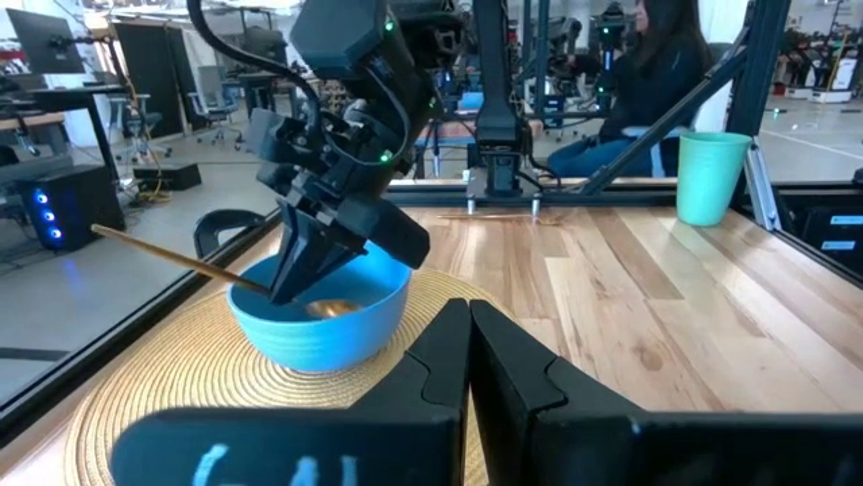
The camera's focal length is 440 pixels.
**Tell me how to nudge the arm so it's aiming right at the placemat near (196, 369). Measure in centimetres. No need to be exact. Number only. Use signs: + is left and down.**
+22, +18

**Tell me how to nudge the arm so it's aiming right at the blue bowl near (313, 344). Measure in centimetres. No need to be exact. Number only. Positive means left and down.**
+10, +13

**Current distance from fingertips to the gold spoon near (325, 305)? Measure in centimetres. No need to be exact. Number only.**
35

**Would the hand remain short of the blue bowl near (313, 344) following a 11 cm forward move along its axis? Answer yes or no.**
yes

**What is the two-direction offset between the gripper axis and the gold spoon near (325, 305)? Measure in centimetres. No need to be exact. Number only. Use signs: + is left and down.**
+12, +15

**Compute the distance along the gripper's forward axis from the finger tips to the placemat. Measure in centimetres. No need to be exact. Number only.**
23

